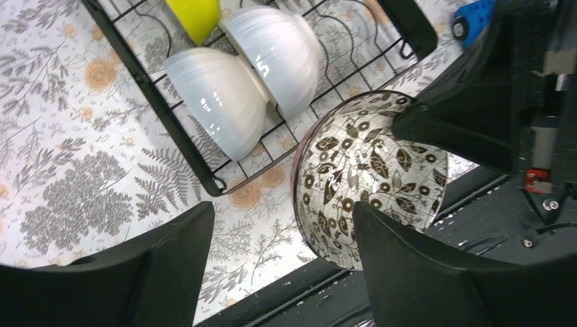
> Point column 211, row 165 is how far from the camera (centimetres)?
36.6 cm.
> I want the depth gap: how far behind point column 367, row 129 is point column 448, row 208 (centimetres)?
14.4 cm.
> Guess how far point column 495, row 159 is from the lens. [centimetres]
16.3 cm.
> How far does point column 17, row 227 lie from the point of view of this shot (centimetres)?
36.6 cm.
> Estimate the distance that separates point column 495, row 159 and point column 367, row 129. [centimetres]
8.3 cm.
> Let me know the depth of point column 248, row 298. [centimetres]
36.5 cm.
